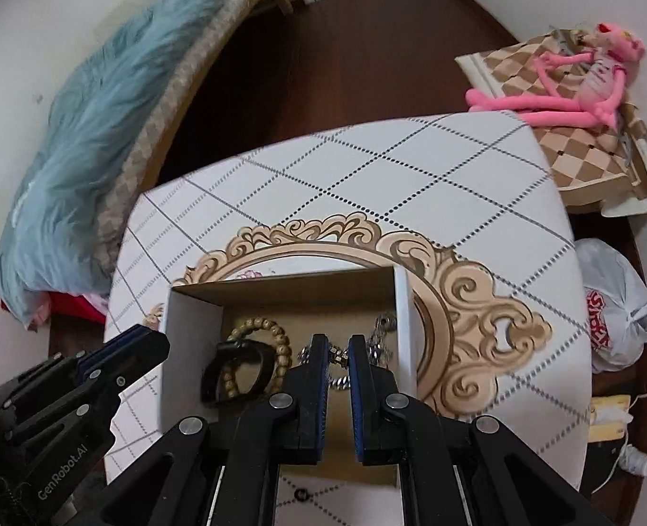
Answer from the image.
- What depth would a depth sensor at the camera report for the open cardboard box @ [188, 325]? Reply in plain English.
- The open cardboard box @ [188, 325] is at a depth of 21.9 cm.
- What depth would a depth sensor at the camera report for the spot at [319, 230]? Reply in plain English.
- The spot at [319, 230] is at a depth of 25.8 cm.
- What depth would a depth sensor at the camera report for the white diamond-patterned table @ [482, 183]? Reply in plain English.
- The white diamond-patterned table @ [482, 183] is at a depth of 21.5 cm.
